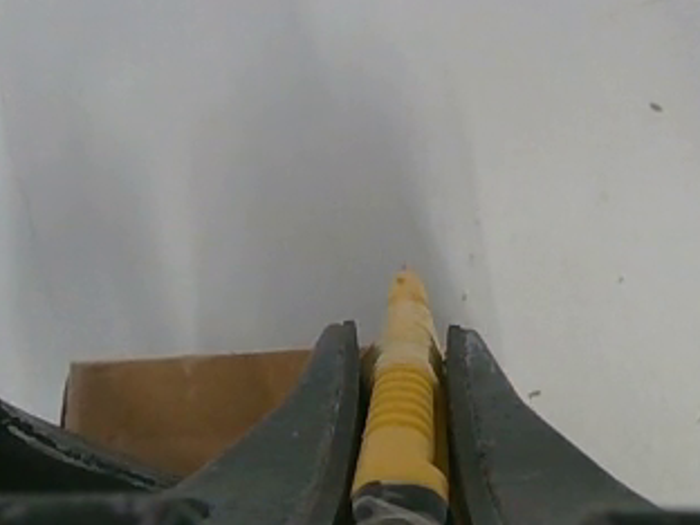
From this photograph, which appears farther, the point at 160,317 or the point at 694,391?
the point at 160,317

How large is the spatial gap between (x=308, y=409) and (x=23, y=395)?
0.314 m

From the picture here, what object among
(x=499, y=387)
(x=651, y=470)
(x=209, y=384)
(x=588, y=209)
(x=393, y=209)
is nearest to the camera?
(x=499, y=387)

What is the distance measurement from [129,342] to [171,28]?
14.4cm

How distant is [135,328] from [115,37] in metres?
0.140

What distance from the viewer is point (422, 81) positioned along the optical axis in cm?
35.4

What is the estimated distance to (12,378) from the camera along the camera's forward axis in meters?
0.391

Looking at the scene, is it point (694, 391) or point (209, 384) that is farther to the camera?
point (694, 391)

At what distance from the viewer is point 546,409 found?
0.306 metres

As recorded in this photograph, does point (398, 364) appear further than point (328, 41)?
No

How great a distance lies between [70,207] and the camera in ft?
1.319

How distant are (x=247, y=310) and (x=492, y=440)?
0.270 metres

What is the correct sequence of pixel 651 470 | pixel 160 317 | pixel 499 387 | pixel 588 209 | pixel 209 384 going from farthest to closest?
pixel 160 317, pixel 588 209, pixel 651 470, pixel 209 384, pixel 499 387

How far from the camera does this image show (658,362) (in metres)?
0.296

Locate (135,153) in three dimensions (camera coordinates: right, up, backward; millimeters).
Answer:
(-94, 48, -396)

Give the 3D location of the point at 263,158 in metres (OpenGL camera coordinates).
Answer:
(-0.036, 0.044, -0.372)

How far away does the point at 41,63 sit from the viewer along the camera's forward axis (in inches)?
16.89

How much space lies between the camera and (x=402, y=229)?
34.2 centimetres

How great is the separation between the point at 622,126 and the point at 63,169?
0.248m

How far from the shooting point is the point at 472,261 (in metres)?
0.328

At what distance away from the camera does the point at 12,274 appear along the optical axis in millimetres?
405

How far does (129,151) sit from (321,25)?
0.103 m

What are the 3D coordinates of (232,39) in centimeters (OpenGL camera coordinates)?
(-5.2, 9.9, -39.2)
